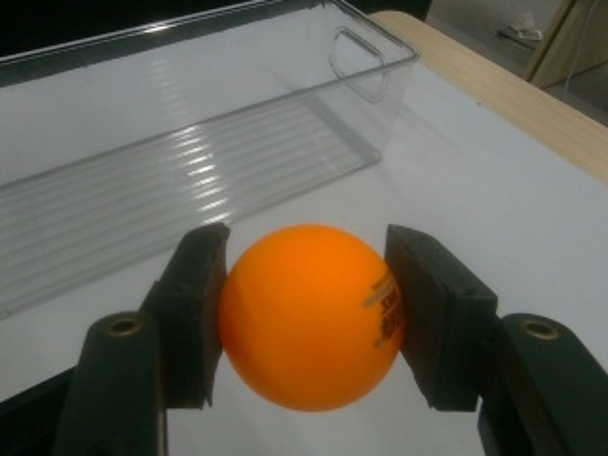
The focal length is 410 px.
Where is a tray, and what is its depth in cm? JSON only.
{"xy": [56, 154], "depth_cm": 26.0}
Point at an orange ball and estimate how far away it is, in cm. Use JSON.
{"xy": [310, 303], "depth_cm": 7.0}
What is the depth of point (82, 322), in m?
0.20
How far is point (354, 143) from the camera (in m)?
0.25
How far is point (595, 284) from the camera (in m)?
0.22
